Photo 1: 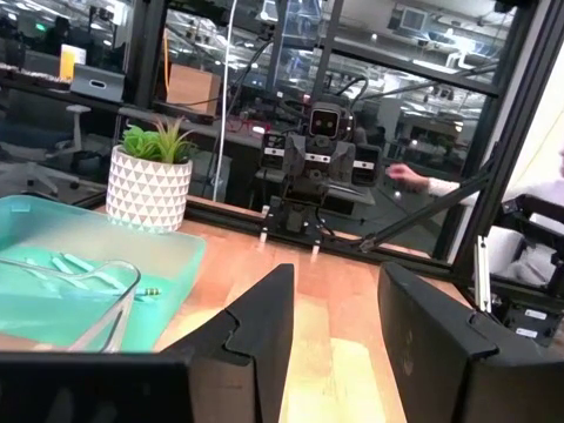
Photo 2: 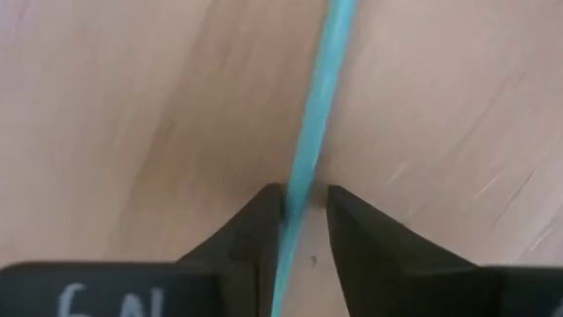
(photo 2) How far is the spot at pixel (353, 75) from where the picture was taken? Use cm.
Somewhere near 9.4 cm.
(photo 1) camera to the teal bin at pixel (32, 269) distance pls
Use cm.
Close to 32.9 cm.
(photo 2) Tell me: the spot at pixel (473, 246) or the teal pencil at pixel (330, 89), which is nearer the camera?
Should be the teal pencil at pixel (330, 89).
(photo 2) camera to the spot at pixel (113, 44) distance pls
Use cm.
The depth is 8.6 cm.
